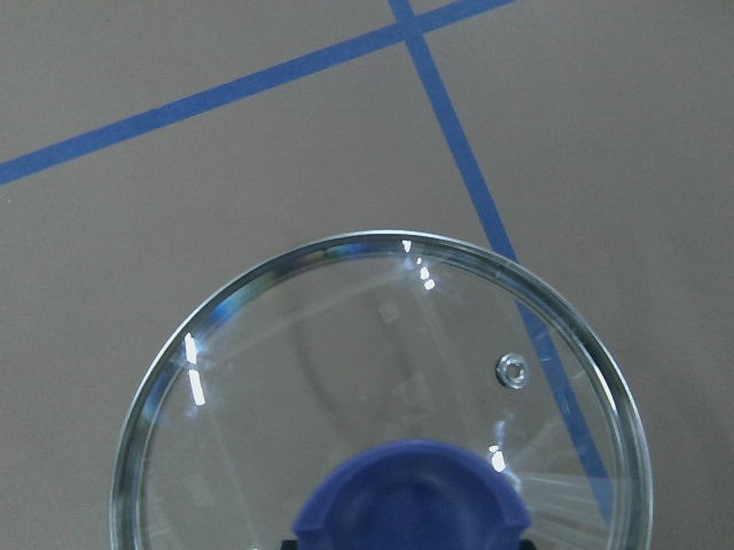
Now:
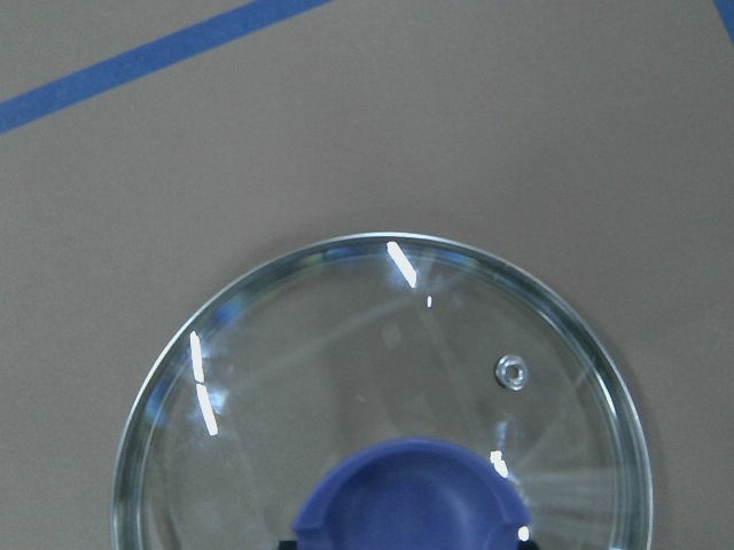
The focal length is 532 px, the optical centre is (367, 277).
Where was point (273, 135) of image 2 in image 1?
[112, 221]
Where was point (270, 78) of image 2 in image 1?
[112, 179]
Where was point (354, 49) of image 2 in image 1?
[177, 160]
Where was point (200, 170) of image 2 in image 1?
[56, 245]
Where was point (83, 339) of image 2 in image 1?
out of view
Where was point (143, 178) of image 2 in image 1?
[14, 250]
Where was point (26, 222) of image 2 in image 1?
out of view
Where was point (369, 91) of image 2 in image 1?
[186, 190]
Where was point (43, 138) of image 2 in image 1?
out of view
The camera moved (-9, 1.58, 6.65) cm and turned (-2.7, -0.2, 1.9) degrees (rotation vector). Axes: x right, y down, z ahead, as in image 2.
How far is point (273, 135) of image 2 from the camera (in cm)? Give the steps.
In image 1: (112, 221)
Lens distortion: small
With the camera's turn undone = (112, 221) rotated by (2.7, 0.2, -1.9) degrees = (111, 204)
Parallax in x = 111 - 273 = -162 px
Pixels from centre = 111 - 367 = -256 px
Depth = (focal length · move right - pixels from centre · move ahead) / parallax = (532 · (-9) - (-256) · 6.65) / (-162) = (-4788 - (-1702.4)) / (-162) = -3085.6 / (-162) = 19.0 cm
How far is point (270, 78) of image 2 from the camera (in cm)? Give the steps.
In image 1: (112, 179)
Lens distortion: small
With the camera's turn undone = (112, 179) rotated by (2.7, 0.2, -1.9) degrees = (108, 162)
Parallax in x = 108 - 270 = -162 px
Pixels from centre = 108 - 367 = -259 px
Depth = (focal length · move right - pixels from centre · move ahead) / parallax = (532 · (-9) - (-259) · 6.65) / (-162) = (-4788 - (-1722.35)) / (-162) = -3065.65 / (-162) = 18.9 cm
